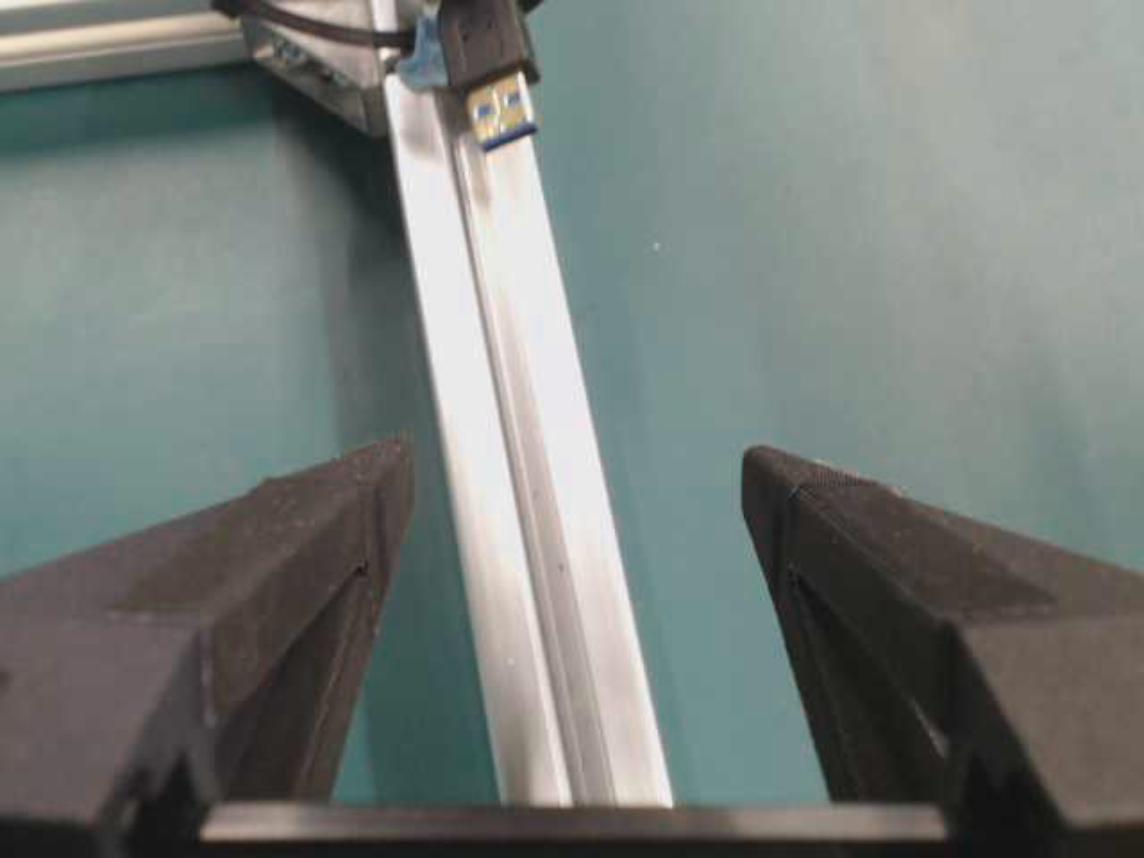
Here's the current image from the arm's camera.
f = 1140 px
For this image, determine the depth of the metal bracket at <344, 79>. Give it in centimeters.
25.5 cm
